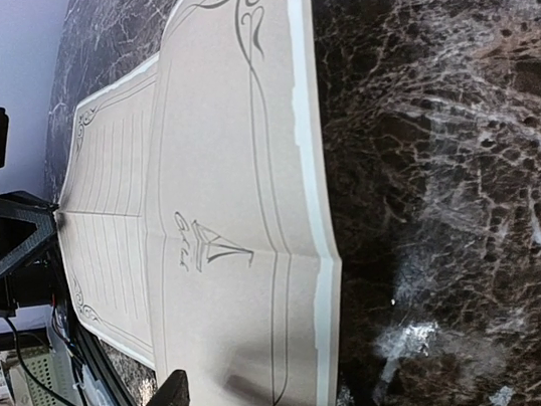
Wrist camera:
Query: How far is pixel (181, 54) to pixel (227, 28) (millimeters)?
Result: Straight line: 34 millimeters.
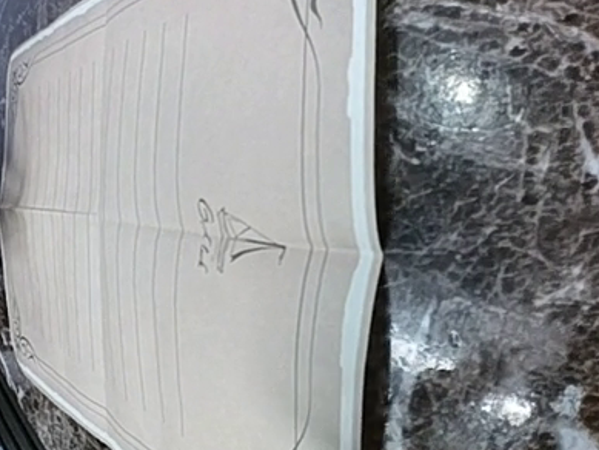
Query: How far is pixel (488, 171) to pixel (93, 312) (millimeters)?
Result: Straight line: 163 millimeters.
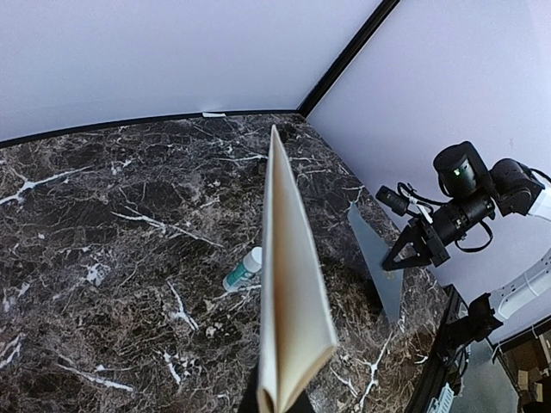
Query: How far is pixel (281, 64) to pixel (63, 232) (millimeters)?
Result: Straight line: 602 millimeters.
